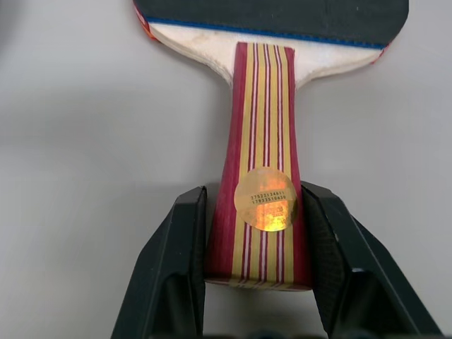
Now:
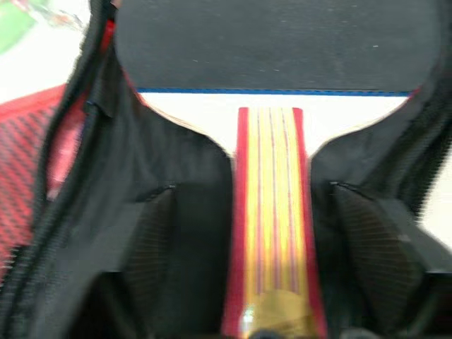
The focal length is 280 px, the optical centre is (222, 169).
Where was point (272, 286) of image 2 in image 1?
moved
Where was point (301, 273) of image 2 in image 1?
moved
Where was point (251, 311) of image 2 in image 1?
moved
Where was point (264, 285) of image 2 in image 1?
moved
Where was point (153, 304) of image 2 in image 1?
on the gripper
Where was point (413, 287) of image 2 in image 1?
on the gripper
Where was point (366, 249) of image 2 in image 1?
on the gripper
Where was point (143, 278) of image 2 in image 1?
on the gripper
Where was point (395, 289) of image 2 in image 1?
on the gripper
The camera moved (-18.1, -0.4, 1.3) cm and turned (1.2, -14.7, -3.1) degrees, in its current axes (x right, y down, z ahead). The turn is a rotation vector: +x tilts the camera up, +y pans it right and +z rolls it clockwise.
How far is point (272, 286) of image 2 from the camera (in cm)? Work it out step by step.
Same point in image 1: it moved, so can't triangulate
Depth by eye ~ 8.3 cm
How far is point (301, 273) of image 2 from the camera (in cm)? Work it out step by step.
Same point in image 1: it moved, so can't triangulate
Depth by eye ~ 8.5 cm
